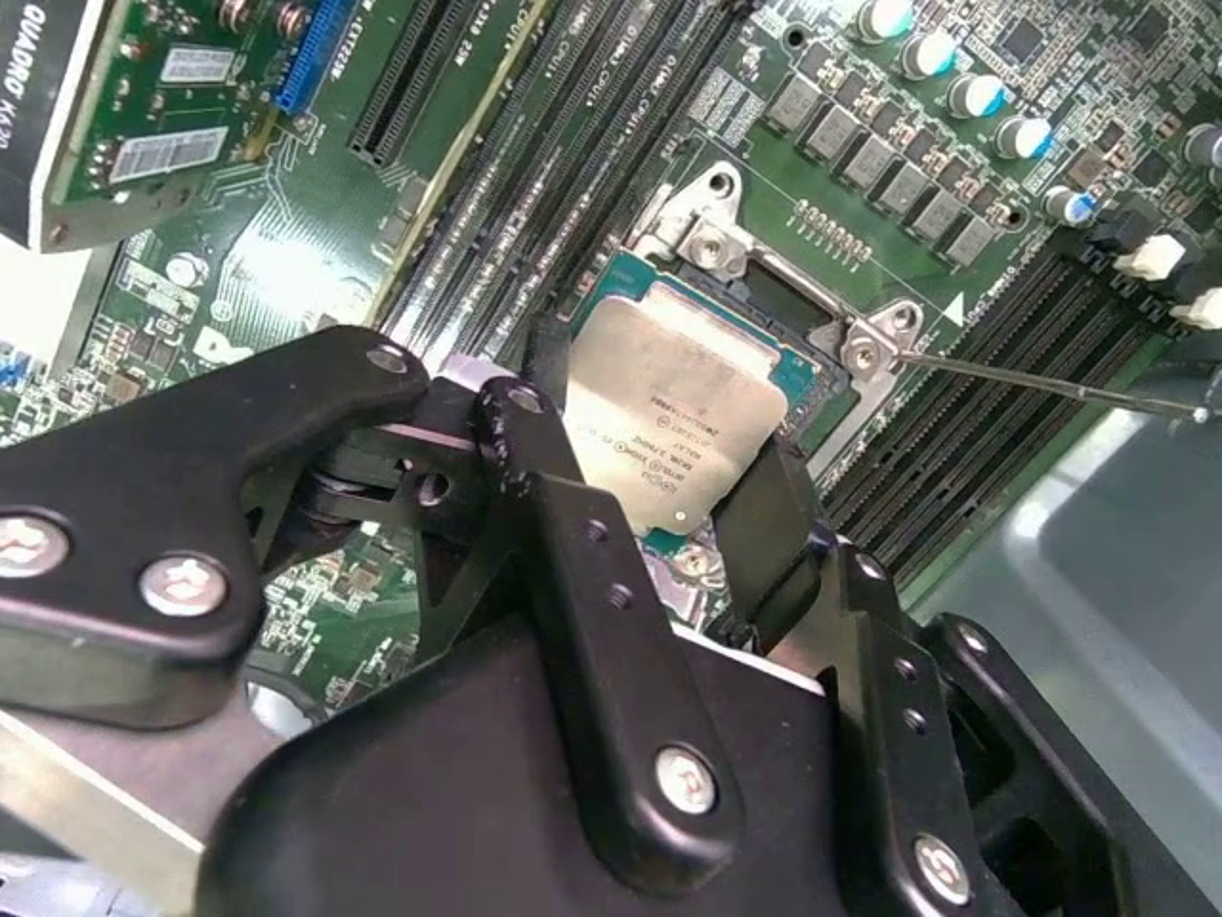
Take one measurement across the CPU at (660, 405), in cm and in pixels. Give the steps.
True span ≈ 4.2 cm
Edge pixels: (572, 350), (751, 463)
Span in pixels = sqrt((751 - 572)^2 + (463 - 350)^2) = 212 px
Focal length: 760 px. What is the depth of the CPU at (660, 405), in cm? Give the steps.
Distance from the camera = focal length * true span / span in pixels = 760 * 4.2 / 212 = 15.1 cm
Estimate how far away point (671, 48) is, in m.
0.159
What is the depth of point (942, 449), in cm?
20.0
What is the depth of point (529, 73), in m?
0.160
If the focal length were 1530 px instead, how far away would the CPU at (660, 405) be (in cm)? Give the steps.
Distance from the camera = focal length * true span / span in pixels = 1530 * 4.2 / 212 = 30.3 cm
